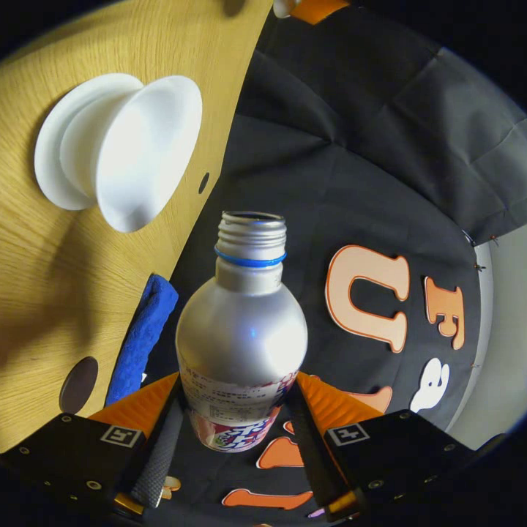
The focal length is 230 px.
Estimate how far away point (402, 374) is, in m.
0.471
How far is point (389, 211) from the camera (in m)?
0.620
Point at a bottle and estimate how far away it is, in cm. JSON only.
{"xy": [241, 334], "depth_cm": 8.2}
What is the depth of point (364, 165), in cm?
62.5
